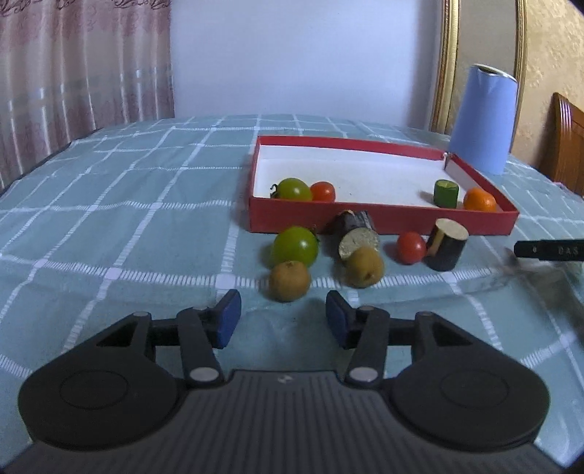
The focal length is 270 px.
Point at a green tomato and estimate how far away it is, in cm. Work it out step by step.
Position in the image: (294, 189)
Edges: (277, 186), (311, 192)
Size in pixels = √((311 − 277)² + (192 − 186)²) = 35 px
Actual size ≈ 3.1 cm
Distance = focal length × actual size / size in pixels = 270 × 3.1 / 35 = 23.9 cm
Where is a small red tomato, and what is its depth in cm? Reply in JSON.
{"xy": [323, 191], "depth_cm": 25.8}
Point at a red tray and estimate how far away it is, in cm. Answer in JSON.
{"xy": [383, 218], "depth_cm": 22.5}
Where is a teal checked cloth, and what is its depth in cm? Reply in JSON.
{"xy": [110, 218], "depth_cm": 24.2}
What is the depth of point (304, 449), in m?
0.038
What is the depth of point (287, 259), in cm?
18.2
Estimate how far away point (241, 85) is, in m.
1.100
